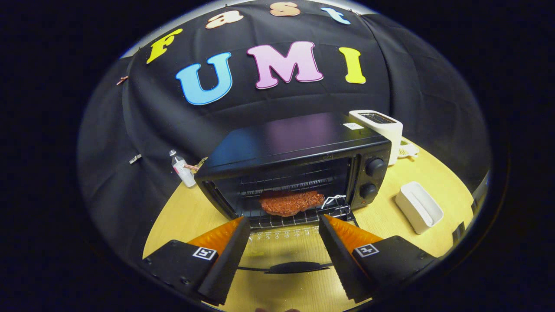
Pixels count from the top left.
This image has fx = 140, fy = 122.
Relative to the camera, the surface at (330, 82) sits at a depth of 633 mm.
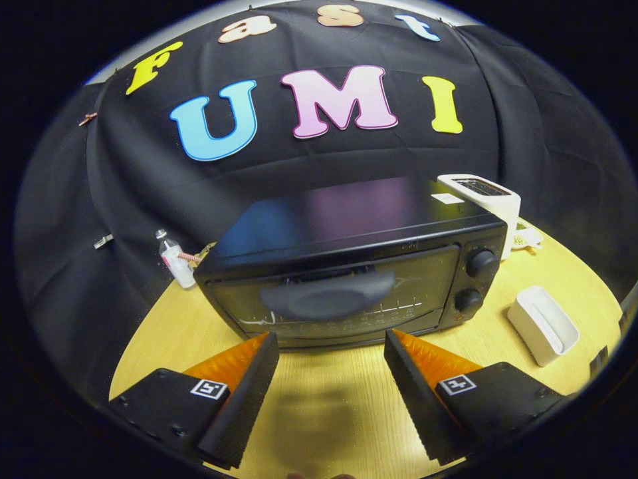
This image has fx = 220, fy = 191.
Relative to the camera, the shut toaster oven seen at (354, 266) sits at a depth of 159 mm.
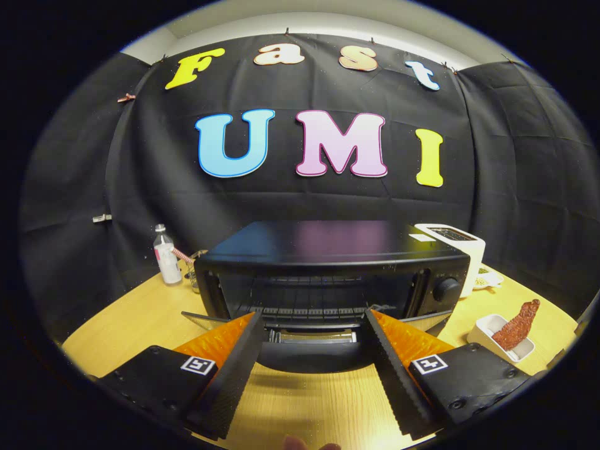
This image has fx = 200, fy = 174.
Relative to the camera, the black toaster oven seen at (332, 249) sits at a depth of 240 mm.
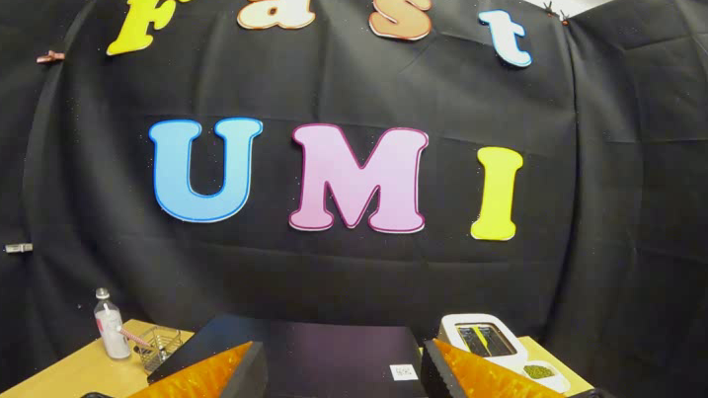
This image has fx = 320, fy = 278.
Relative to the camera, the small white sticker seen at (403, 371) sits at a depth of 343 mm.
